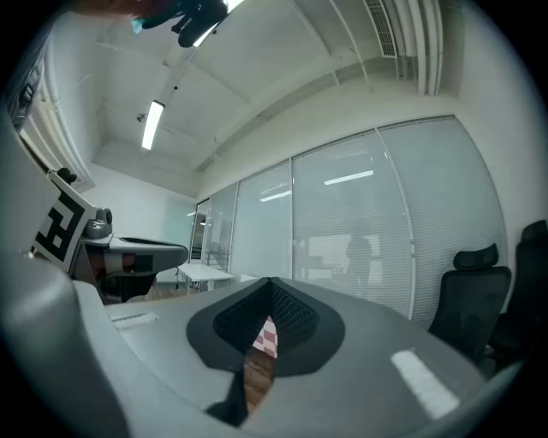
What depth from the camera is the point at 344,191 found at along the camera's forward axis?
110.5 cm

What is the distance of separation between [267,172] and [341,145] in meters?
1.016

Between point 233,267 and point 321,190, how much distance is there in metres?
1.585

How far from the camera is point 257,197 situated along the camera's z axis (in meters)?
1.809

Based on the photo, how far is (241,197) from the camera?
2.045m

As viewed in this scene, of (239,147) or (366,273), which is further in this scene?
(239,147)

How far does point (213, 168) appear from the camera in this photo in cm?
311.6

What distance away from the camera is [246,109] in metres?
1.779

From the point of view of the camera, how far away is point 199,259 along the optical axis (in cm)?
299.7

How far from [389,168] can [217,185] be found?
9.431ft

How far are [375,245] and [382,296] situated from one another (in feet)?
1.349

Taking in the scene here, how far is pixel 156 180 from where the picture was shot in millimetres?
2543

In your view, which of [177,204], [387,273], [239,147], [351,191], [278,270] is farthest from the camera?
[177,204]

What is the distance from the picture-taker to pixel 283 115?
6.134 ft

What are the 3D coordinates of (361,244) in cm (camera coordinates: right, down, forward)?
(71.7, 22.9, 93.1)

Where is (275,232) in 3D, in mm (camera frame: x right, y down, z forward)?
(15, 186, 1488)

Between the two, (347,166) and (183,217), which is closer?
(347,166)

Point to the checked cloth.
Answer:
(267,336)
